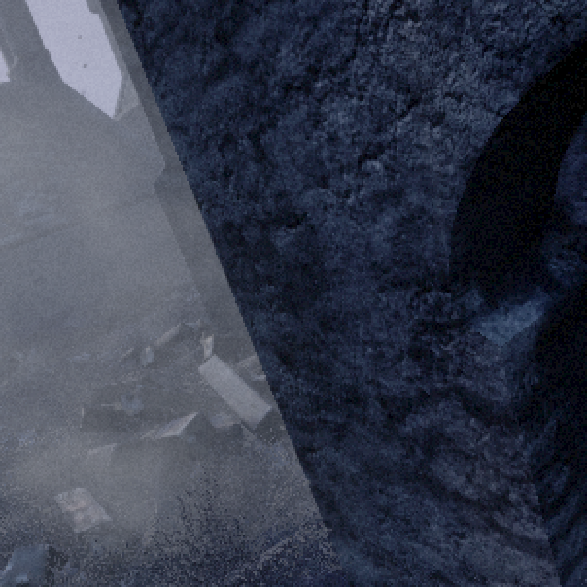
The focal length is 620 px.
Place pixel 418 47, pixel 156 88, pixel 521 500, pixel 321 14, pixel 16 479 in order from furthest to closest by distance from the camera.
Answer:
pixel 16 479 → pixel 156 88 → pixel 521 500 → pixel 321 14 → pixel 418 47

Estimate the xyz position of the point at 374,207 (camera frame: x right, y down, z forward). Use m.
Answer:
(0.22, -0.24, 1.77)

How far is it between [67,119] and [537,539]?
23.9 m

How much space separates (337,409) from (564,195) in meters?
1.04

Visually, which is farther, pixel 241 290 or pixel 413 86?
pixel 241 290

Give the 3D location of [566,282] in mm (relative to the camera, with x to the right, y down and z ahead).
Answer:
(789, -30, 1889)

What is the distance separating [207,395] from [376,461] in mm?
3296

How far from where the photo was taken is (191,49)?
2093 millimetres

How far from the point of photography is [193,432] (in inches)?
159

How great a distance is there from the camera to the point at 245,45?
1.89 m

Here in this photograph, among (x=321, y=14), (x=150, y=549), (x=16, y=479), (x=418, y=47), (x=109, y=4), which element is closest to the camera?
(x=418, y=47)

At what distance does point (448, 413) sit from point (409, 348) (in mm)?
219

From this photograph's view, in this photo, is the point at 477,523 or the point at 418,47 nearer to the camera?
the point at 418,47

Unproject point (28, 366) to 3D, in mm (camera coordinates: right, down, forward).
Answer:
(-4898, 1343, 11063)

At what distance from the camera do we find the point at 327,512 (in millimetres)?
2657

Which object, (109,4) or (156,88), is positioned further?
(109,4)

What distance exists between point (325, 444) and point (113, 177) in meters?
19.7

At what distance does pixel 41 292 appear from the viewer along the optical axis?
18145mm

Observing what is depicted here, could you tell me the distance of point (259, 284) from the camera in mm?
2354

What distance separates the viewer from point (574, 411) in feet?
6.15

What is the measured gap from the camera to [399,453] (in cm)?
213

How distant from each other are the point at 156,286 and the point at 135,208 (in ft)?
23.5

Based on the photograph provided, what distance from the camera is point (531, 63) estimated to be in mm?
1303
